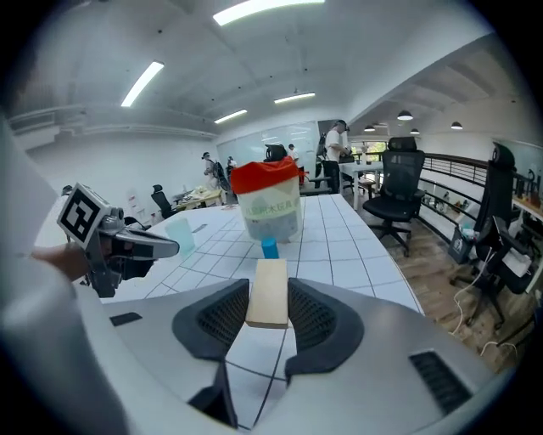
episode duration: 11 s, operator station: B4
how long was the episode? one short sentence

The episode lasted 11 s.

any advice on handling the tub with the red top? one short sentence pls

Keep it upright and grip it gently around the sides so it doesn't tip or get crushed.

Which one is farther, camera-wise: the point at (166, 163) or the point at (290, 313)? Reply in plain English.

Probably the point at (166, 163).

Need the camera-distance difference: the point at (232, 106) minus the point at (305, 286). Reply in plain English.

148.9 inches, approximately.

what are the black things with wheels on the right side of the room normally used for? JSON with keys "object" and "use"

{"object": "office chair", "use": "sitting at a desk"}

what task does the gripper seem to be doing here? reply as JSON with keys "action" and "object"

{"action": "gripping", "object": "light wooden block"}

What distance is the point at (329, 305) from the camera at? Reply in plain English.

Looks like 2.4 inches.

